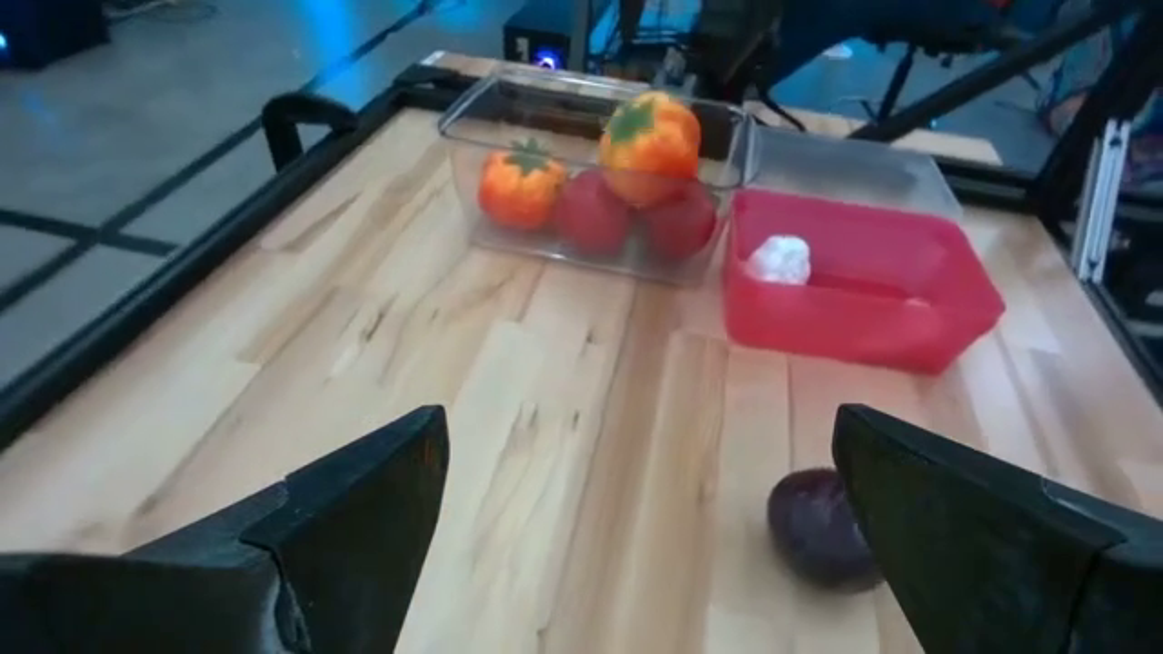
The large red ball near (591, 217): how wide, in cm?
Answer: 5.7 cm
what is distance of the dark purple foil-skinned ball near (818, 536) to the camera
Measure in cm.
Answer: 28.6 cm
